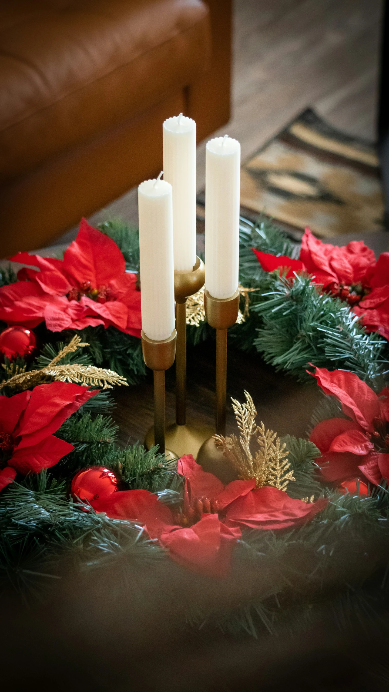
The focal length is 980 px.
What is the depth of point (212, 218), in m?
0.762
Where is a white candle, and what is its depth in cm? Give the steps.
Position in the image: (157, 258)
Endpoints: (158, 340), (160, 174)
Size in pixels = sqrt((160 - 158)^2 + (340 - 174)^2) = 166 px
Physical size ≈ 12.4 cm
Distance = focal length * physical size / size in pixels = 980 * 12.4 / 166 = 73.2 cm
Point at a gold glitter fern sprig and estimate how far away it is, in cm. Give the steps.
Position in the image: (264, 454)
Endpoints: (231, 399), (284, 491)
Size in pixels = sqrt((284 - 231)^2 + (491 - 399)^2) = 106 px
Physical size ≈ 8.9 cm
Distance = focal length * physical size / size in pixels = 980 * 8.9 / 106 = 82.3 cm
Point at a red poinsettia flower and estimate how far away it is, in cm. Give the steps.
Position in the image: (203, 517)
Endpoints: (97, 510), (325, 504)
Size in pixels = sqrt((325 - 97)^2 + (510 - 504)^2) = 228 px
Physical size ≈ 18.4 cm
Distance = focal length * physical size / size in pixels = 980 * 18.4 / 228 = 79.1 cm
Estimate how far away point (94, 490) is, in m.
0.805
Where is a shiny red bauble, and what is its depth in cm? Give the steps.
Position in the image: (94, 484)
Endpoints: (70, 488), (117, 479)
Size in pixels = sqrt((117 - 70)^2 + (488 - 479)^2) = 48 px
Physical size ≈ 3.9 cm
Distance = focal length * physical size / size in pixels = 980 * 3.9 / 48 = 79.6 cm
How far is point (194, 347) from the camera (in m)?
1.043
